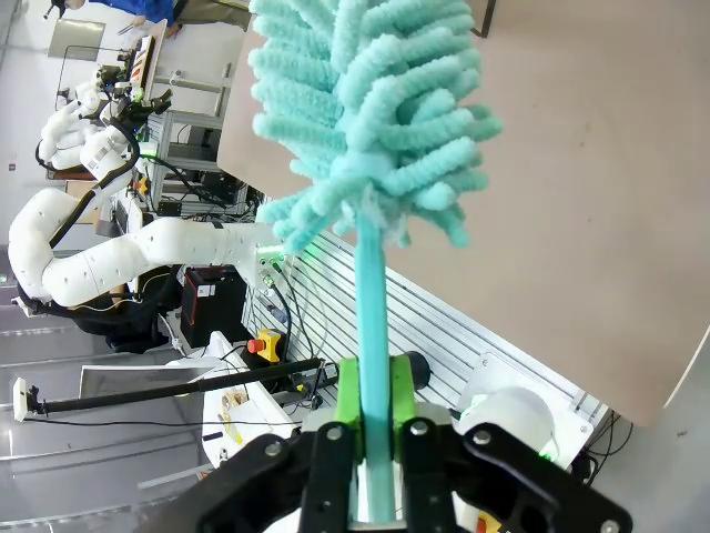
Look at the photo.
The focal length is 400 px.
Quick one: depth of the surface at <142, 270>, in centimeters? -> 87.5 cm
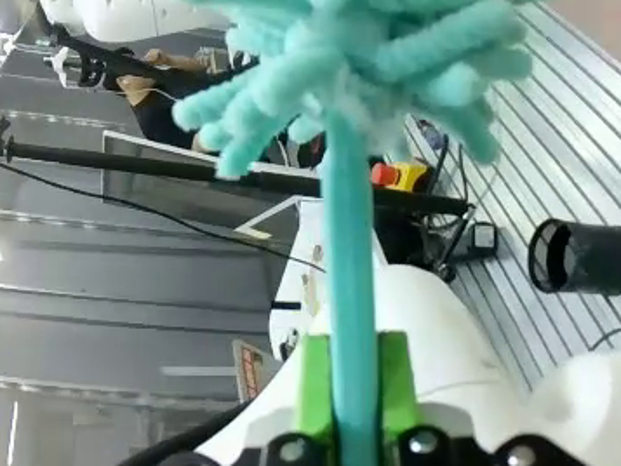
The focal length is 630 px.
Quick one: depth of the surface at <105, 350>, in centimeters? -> 340.2 cm
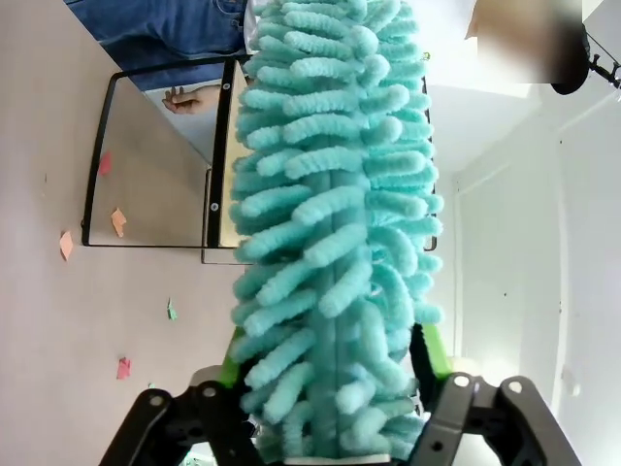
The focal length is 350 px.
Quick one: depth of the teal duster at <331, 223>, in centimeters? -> 10.1 cm
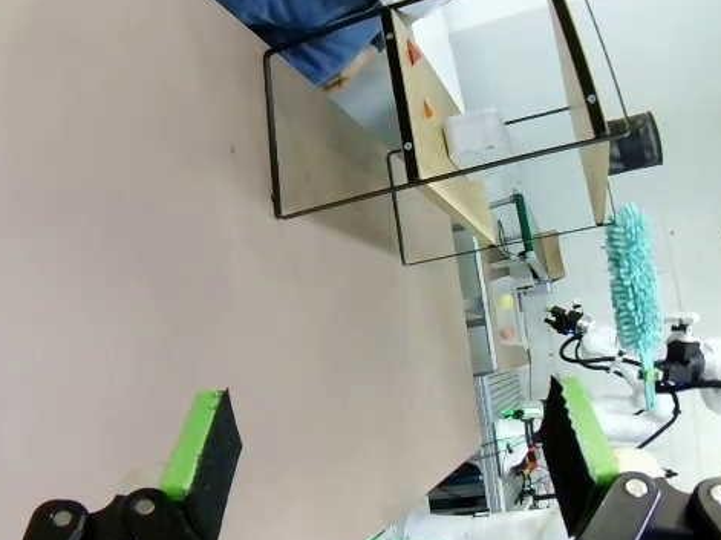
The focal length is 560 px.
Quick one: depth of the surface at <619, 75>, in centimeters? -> 238.2 cm
